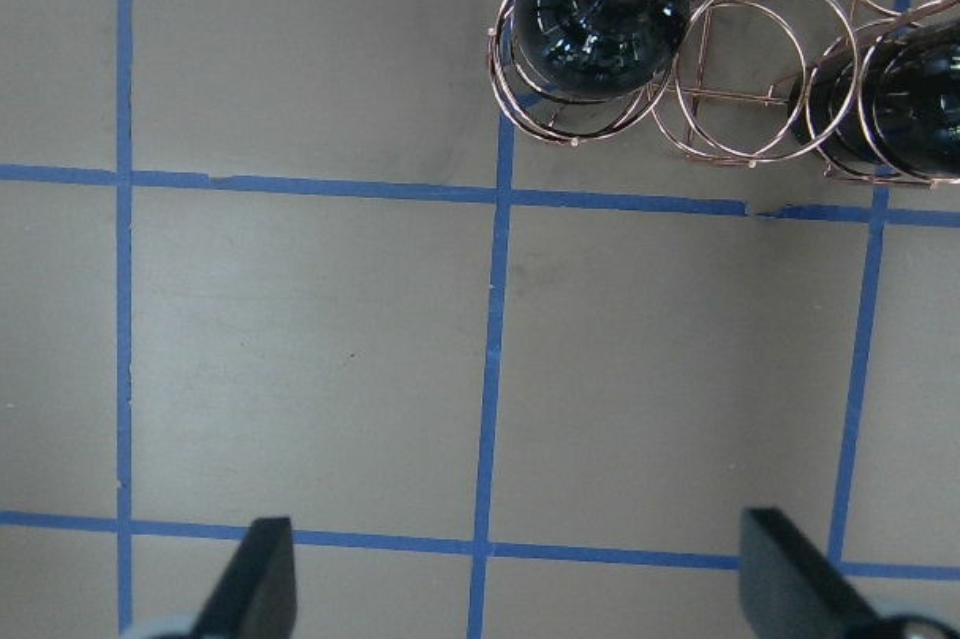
Operator: The basket at <755, 70>, left or right of the fingertips, and how much, in meters? Just the number. Positive means right.
Robot: +0.172
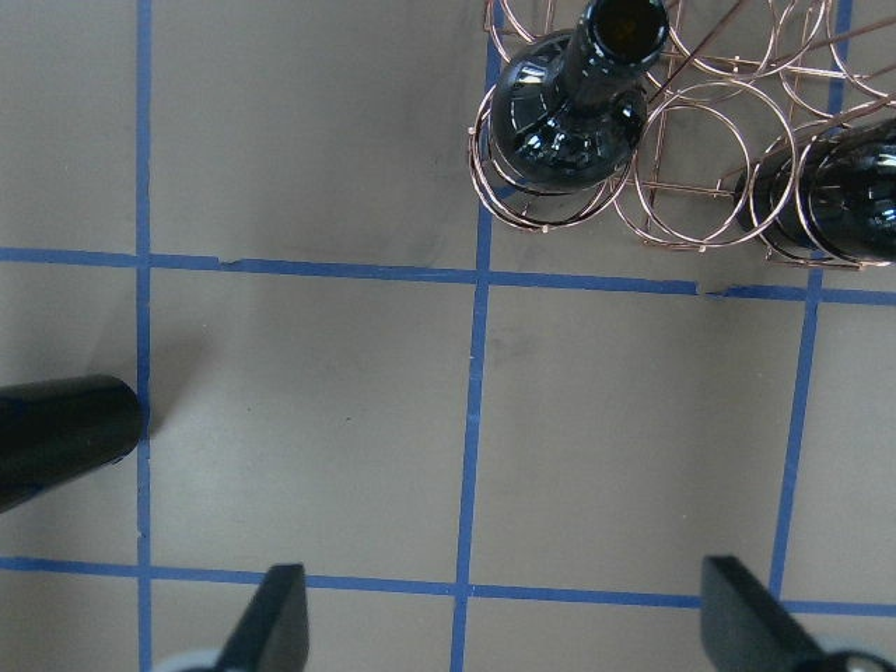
Operator: The basket at <699, 212>, left or right of the fingertips, and how much, in meters? Just the number. Count right as positive.
Robot: +0.162
